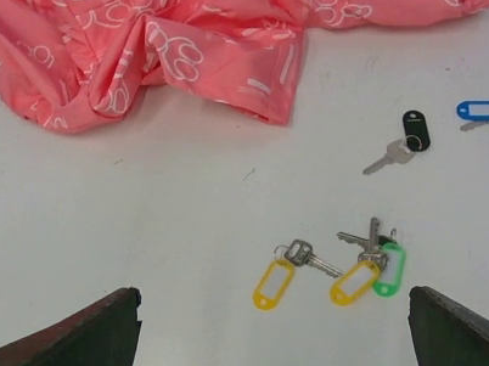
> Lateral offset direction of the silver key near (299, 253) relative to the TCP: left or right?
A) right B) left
A)
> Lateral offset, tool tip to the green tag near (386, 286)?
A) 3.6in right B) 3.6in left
A)
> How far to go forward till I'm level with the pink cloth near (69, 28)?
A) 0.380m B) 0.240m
A)
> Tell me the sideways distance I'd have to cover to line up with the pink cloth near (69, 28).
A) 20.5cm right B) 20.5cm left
B)
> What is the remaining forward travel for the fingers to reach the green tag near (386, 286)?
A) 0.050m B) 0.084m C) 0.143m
C)
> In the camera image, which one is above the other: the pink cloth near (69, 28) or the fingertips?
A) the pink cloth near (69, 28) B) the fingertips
A)
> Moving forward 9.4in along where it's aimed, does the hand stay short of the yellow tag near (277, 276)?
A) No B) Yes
A)
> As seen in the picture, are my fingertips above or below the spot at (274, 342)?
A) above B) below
A)
